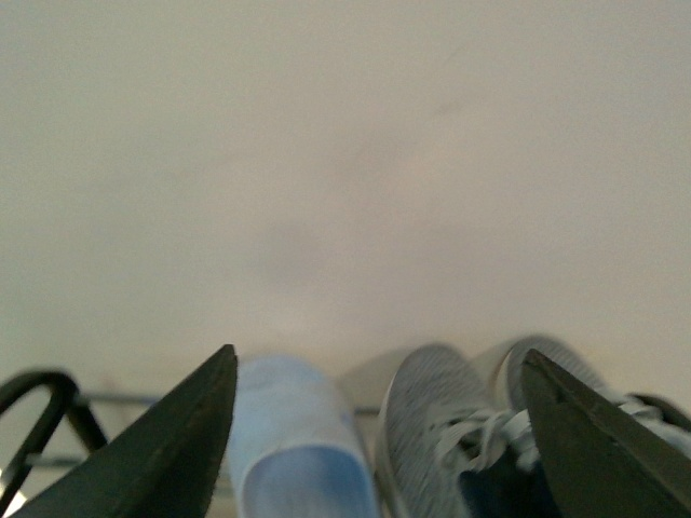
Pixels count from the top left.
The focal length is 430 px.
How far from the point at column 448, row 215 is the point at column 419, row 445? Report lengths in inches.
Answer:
5.9 in
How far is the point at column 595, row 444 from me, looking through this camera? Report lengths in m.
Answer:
0.075 m
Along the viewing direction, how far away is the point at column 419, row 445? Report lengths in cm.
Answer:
27.5 cm
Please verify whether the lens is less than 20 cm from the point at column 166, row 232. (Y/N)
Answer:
N
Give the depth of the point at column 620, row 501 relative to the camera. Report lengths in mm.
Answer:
70 mm
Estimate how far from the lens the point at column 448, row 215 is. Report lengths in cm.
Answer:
28.7 cm
